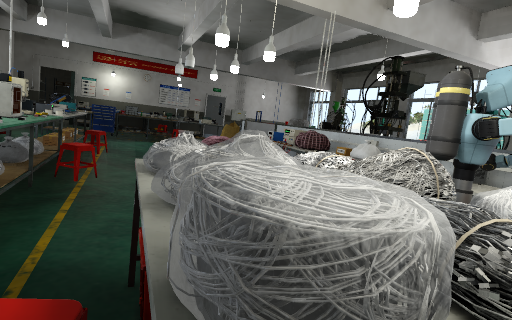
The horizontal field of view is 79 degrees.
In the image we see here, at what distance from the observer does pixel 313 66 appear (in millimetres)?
11443

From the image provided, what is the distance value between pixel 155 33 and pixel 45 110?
21.223 feet

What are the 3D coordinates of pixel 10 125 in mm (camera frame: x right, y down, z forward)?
(-2165, -304, 2730)

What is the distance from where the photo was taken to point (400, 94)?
4816 millimetres

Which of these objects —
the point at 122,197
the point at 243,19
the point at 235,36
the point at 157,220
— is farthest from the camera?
the point at 235,36

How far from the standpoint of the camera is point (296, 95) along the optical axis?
52.895 feet

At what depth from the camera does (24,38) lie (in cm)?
1152.0

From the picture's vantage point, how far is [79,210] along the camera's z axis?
2.983 meters

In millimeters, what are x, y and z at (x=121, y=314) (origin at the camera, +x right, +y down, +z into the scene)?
(-684, 785, 1574)

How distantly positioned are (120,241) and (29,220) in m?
0.875

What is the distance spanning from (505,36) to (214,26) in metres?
6.945

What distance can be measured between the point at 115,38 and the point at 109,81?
312.8cm

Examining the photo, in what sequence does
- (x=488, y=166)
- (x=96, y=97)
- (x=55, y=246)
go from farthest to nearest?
1. (x=96, y=97)
2. (x=55, y=246)
3. (x=488, y=166)

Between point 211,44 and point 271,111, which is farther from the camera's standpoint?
point 271,111

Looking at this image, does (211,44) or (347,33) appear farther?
(211,44)

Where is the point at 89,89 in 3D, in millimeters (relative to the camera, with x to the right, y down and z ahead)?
(-6751, -2859, 12554)

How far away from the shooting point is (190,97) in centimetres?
1411.9

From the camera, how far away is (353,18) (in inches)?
195.01

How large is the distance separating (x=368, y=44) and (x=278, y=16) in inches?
115.83

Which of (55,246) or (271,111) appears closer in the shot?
(55,246)

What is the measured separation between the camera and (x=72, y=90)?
12.554 metres

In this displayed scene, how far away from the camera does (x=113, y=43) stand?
398.60 inches

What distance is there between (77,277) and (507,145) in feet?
27.183
